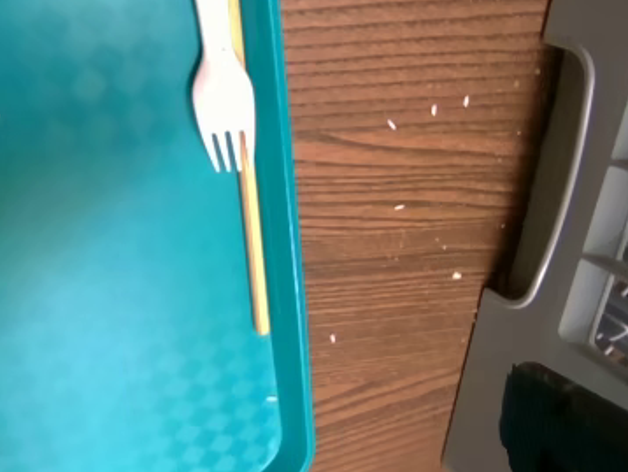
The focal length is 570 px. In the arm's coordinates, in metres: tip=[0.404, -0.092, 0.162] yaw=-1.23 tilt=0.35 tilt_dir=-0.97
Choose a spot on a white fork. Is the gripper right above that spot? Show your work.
White fork: at (221, 90)
Spot straight below the gripper: (102, 128)
Error right in the picture ≈ 0.049 m
Error up in the picture ≈ 0.016 m
Picture right, in the arm's axes = (cos(yaw), sin(yaw)) = (cos(-1.23), sin(-1.23)) = (0.334, -0.942)
Picture up, in the arm's axes = (-sin(yaw), cos(yaw)) = (0.942, 0.334)
Move = error right · picture right + error up · picture up = 0.049 · (0.334, -0.942) + 0.016 · (0.942, 0.334) = (0.031, -0.041) m
Goal = tip + move = (0.404, -0.092) + (0.031, -0.041) = (0.435, -0.133) m
Distance to move = √(0.031² + (-0.041)²) = 0.051 m
Lined up (within 0.02 m)? 0.051 ≥ 0.02, so no
